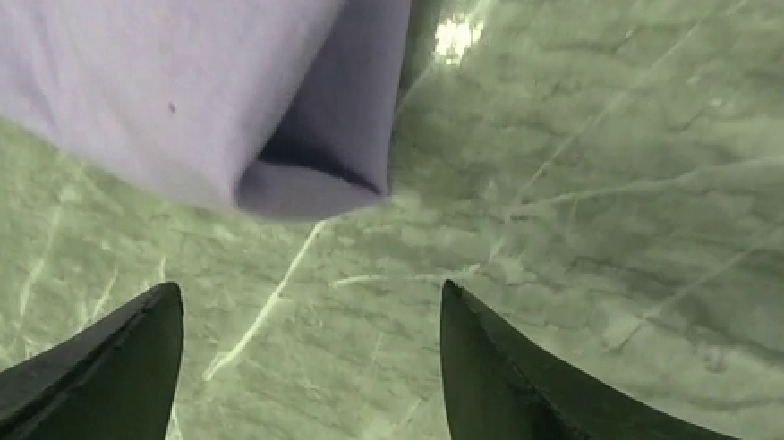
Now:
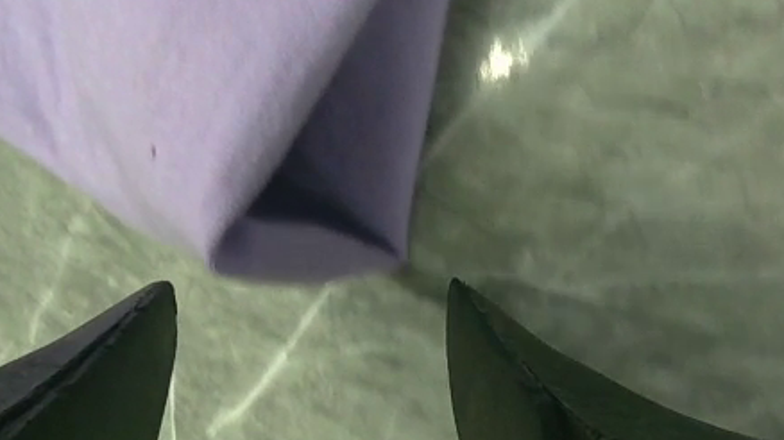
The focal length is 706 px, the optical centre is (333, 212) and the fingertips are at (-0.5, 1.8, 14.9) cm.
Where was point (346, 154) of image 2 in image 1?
[333, 106]
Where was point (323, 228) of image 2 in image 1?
[315, 171]
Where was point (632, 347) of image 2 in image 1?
[581, 252]
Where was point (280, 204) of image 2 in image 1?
[279, 151]
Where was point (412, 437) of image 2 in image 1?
[397, 355]
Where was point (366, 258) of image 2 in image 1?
[351, 198]
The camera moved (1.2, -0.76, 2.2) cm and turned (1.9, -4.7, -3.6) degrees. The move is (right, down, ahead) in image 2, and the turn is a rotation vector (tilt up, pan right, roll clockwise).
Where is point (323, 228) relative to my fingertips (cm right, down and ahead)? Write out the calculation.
Match in image 1: (315, 171)
Lens distortion: small
Without the rotation = (315, 171) rotated by (-1.9, 4.7, 3.6) degrees = (375, 195)
Parallax in x = 375 - 323 = 52 px
Pixels from centre = 375 - 333 = 42 px
Depth = (focal length * move right - pixels from centre * move ahead) / parallax = (706 * 1.2 - 42 * 2.2) / 52 = (847.2 - 92.4) / 52 = 754.8 / 52 = 14.5 cm
Right of the camera = (x - centre x) * depth / focal length = (323 - 333) * 14.5 / 706 = -0.2 cm
Down from the camera = (y - centre y) * depth / focal length = (228 - 212) * 14.5 / 706 = 0.3 cm
From the fingertips = (right, down, depth) - fingertips = (-0.2, 0.3, 14.5) - (-0.5, 1.8, 14.9) = (0.3, -1.5, -0.4) cm
Is that point where the fingertips would close? maybe
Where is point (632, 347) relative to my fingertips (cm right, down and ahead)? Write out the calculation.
Match in image 1: (581, 252)
Lens distortion: small
Without the rotation = (581, 252) rotated by (-1.9, 4.7, 3.6) degrees = (645, 295)
Parallax in y = 295 - 347 = -52 px
Pixels from centre = 295 - 212 = 83 px
Depth = (focal length * move down - pixels from centre * move ahead) / parallax = (706 * (-0.76) - 83 * 2.2) / (-52) = (-536.56 - 182.6) / (-52) = -719.16 / (-52) = 13.8 cm
Right of the camera = (x - centre x) * depth / focal length = (632 - 333) * 13.8 / 706 = 5.8 cm
Down from the camera = (y - centre y) * depth / focal length = (347 - 212) * 13.8 / 706 = 2.6 cm
From the fingertips = (right, down, depth) - fingertips = (5.8, 2.6, 13.8) - (-0.5, 1.8, 14.9) = (6.3, 0.8, -1.1) cm
Is that point where the fingertips would close? no
